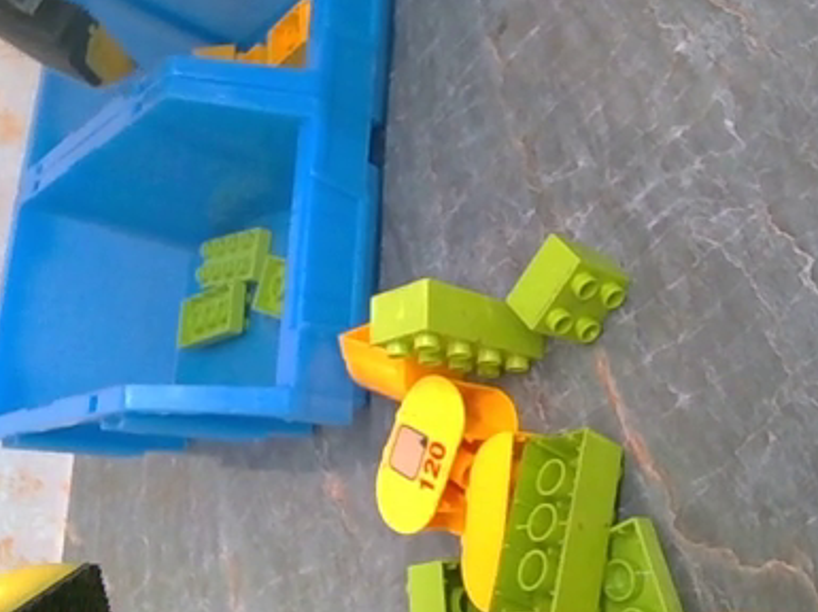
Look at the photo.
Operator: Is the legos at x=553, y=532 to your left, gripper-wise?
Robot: no
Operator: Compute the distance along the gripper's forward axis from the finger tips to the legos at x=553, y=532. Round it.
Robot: 14cm
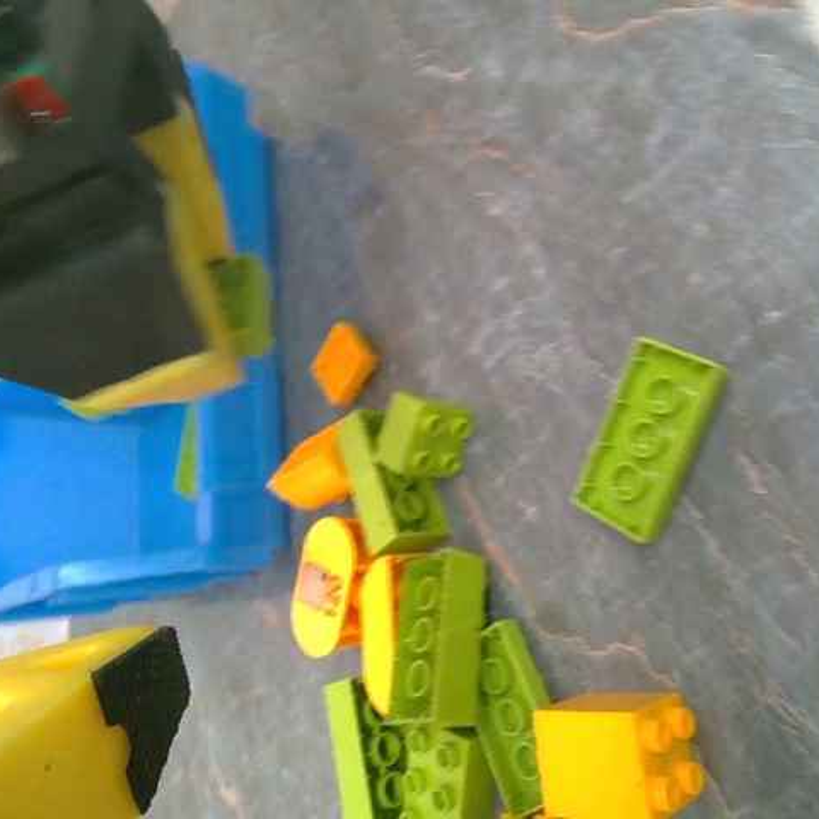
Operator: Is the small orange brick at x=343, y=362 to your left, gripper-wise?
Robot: yes
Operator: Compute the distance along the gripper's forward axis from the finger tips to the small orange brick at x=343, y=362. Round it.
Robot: 25cm
